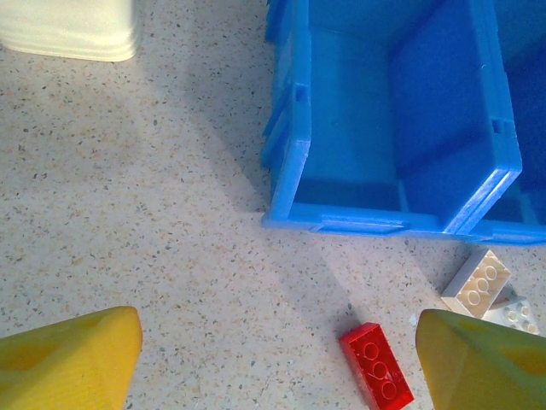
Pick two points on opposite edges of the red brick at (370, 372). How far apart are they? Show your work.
Actual size ≈ 3.5 cm
Endpoints: (356, 379), (396, 360)
Size in the image = sqrt((396 - 356)^2 + (379 - 360)^2) = 44 px
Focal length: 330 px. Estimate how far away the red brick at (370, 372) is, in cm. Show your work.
Distance from the camera = focal length * actual size / size in the image = 330 * 3.5 / 44 = 26.2 cm
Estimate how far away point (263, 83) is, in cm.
32.3
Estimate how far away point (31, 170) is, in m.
0.255
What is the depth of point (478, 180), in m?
0.233
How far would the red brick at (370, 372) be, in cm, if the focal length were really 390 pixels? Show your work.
Distance from the camera = focal length * actual size / size in the image = 390 * 3.5 / 44 = 31.0 cm
